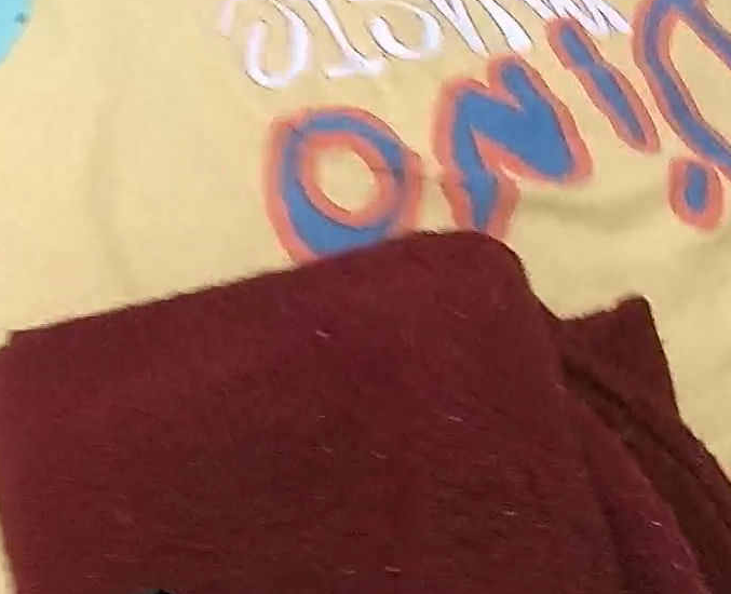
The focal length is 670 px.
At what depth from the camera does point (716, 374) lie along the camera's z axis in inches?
9.97

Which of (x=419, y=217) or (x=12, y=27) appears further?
(x=12, y=27)

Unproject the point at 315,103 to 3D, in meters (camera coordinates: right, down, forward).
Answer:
(-0.027, -0.099, 0.330)

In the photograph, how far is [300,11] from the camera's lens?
1.234 feet

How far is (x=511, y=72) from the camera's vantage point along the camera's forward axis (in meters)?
0.347

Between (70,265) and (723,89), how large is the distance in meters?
0.375

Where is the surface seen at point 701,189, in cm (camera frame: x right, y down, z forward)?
(16.4, -5.8, 29.7)

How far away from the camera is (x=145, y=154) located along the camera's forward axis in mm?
315

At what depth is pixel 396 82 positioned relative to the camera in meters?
0.339

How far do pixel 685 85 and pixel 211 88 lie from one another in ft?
0.887

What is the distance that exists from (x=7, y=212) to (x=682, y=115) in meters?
0.363

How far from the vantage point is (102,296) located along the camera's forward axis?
0.897 ft

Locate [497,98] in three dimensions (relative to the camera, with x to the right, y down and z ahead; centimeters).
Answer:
(6.6, -10.5, 33.3)

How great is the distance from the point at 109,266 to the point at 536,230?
0.189 meters

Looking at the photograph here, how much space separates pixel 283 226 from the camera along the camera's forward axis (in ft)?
0.949

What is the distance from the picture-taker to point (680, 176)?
11.92 inches

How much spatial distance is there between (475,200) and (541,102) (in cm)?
8.3

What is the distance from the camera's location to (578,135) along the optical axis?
320 millimetres

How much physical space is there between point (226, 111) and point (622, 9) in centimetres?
26.8

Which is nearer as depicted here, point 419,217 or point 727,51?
point 419,217

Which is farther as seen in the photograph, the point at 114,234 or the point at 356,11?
the point at 356,11
